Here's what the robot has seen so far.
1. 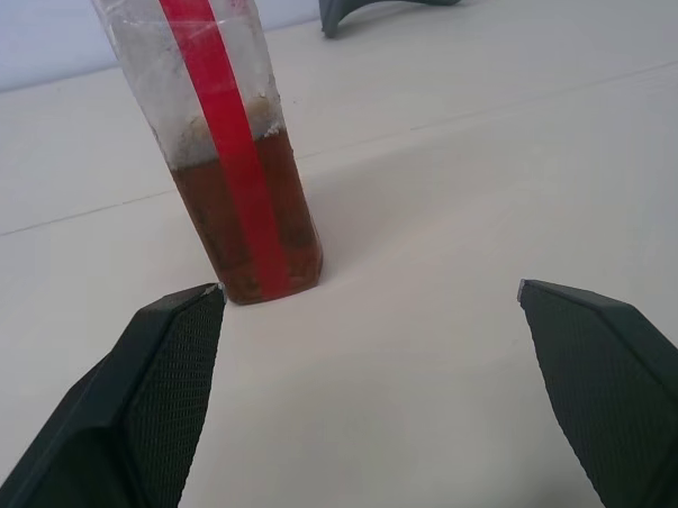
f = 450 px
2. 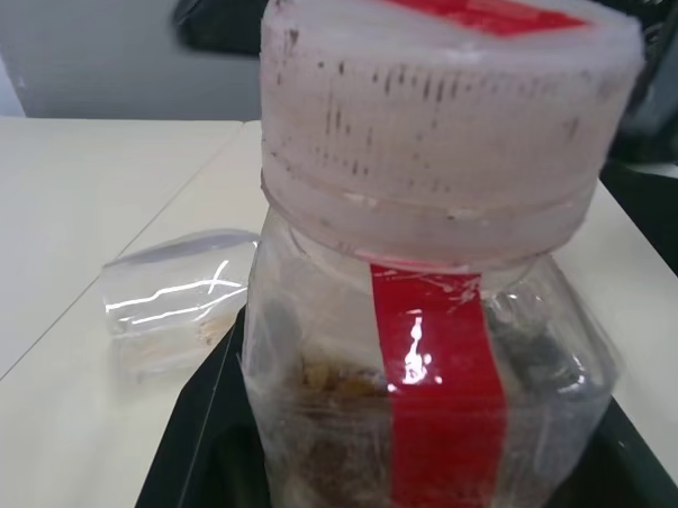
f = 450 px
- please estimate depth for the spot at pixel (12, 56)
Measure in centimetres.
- In this image, the depth of the spot at pixel (12, 56) is roughly 66.2 cm.
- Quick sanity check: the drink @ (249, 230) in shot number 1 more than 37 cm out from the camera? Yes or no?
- no
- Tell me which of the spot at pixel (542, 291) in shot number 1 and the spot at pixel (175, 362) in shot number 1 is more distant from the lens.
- Between the spot at pixel (542, 291) in shot number 1 and the spot at pixel (175, 362) in shot number 1, the object deeper in the scene is the spot at pixel (542, 291) in shot number 1.
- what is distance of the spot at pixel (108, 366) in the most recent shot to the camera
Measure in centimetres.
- The distance between the camera and the spot at pixel (108, 366) in the most recent shot comes out to 24.0 cm.
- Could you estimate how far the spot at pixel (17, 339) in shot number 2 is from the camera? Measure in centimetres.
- The distance from the camera to the spot at pixel (17, 339) in shot number 2 is 26.3 cm.
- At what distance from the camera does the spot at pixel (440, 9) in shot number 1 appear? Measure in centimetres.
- The distance from the camera to the spot at pixel (440, 9) in shot number 1 is 48.8 cm.
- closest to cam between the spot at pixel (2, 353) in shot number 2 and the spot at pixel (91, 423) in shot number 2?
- Of the spot at pixel (2, 353) in shot number 2 and the spot at pixel (91, 423) in shot number 2, the one in front from the camera's view is the spot at pixel (91, 423) in shot number 2.
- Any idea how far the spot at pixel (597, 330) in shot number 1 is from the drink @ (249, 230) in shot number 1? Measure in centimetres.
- Going straight from the spot at pixel (597, 330) in shot number 1 to the drink @ (249, 230) in shot number 1 covers 12.8 cm.
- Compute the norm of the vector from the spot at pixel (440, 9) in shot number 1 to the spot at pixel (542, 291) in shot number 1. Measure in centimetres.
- Between the spot at pixel (440, 9) in shot number 1 and the spot at pixel (542, 291) in shot number 1, the distance is 48.9 cm.
